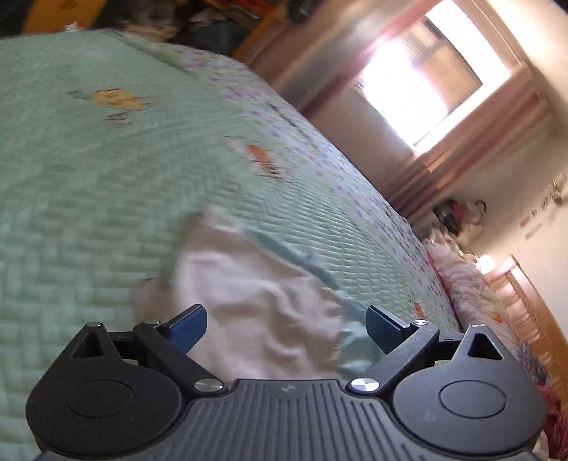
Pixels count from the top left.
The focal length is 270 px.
Operator: From where this photo was taken, how far away is the surface at <149, 372>? Use cm.
Robot: 5.9
Operator: I want to know how far the surface at <348, 73> is from the camera. Use cm.
Robot: 179.4
Operator: what is distance of the surface at <261, 51> to the camera
Use cm.
Robot: 172.9
Operator: Find the depth of the surface at <512, 297>. Use cm.
Robot: 123.0
Operator: Along the viewing direction, how far away is the surface at <79, 174>? Use cm.
Robot: 19.8
Operator: Which is the more distant of the surface at <138, 66> and the surface at <240, 249>?
Robot: surface at <138, 66>
